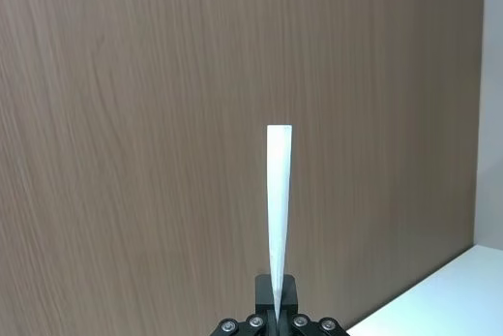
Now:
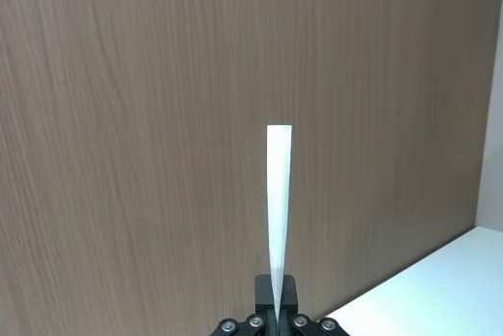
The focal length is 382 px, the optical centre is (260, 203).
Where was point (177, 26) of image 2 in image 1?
[171, 76]
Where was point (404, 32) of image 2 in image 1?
[390, 63]
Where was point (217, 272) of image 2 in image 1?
[217, 304]
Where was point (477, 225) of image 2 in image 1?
[475, 243]
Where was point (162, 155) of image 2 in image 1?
[161, 196]
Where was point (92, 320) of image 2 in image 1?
out of view
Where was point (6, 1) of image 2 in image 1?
[14, 66]
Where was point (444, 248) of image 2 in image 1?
[444, 267]
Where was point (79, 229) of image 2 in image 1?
[84, 271]
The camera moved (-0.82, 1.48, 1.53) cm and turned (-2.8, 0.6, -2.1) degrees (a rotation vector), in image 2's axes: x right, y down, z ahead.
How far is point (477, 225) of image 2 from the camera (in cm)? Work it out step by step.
Same point in image 1: (475, 243)
Lens distortion: small
With the camera's turn undone = (475, 243) rotated by (2.8, -0.6, 2.1) degrees = (468, 232)
Disparity in x = 468 - 477 = -9 px, too small to triangulate
Estimated depth ≈ 76.1 cm
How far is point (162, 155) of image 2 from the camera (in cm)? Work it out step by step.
Same point in image 1: (161, 196)
Lens distortion: small
With the camera's turn undone = (161, 196) rotated by (2.8, -0.6, 2.1) degrees = (157, 174)
Disparity in y = 174 - 155 = 19 px
Pixels from centre = 174 - 203 = -29 px
Depth = (focal length × move down - pixels from centre × move ahead) / disparity = (382 × 1.48 - (-29) × 1.53) / 19 = (565.36 - (-44.37)) / 19 = 609.73 / 19 = 32.1 cm
